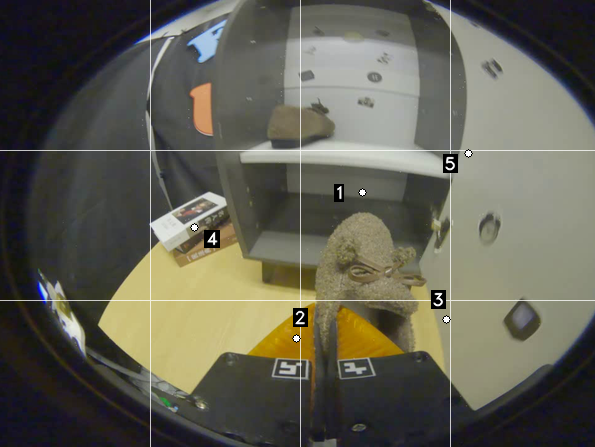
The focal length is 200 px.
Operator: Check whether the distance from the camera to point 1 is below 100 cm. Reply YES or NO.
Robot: YES
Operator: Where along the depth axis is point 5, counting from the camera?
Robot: 17.9 cm
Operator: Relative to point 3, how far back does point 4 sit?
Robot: 35.8 cm
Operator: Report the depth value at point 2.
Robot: 9.5 cm
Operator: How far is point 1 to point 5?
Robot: 40.1 cm
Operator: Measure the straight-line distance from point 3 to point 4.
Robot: 64.5 cm
